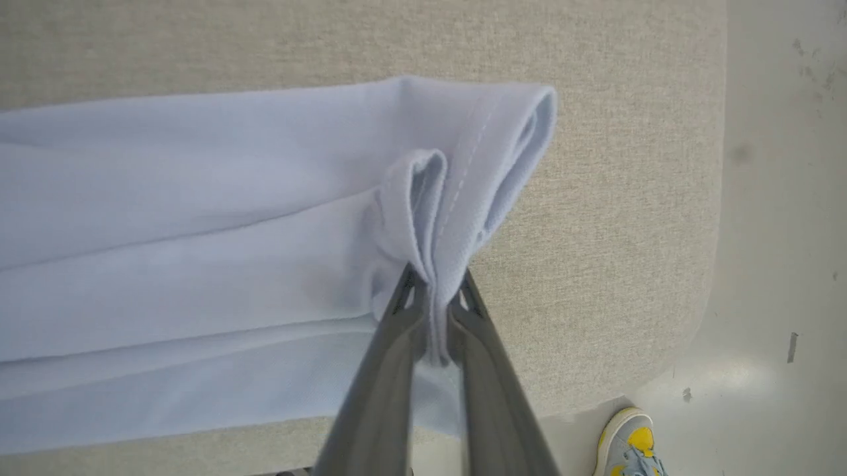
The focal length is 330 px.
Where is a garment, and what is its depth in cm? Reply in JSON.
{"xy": [198, 231], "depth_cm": 11.9}
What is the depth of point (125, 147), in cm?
10.9
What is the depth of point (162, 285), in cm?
11.6
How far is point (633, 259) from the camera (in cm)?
17.8
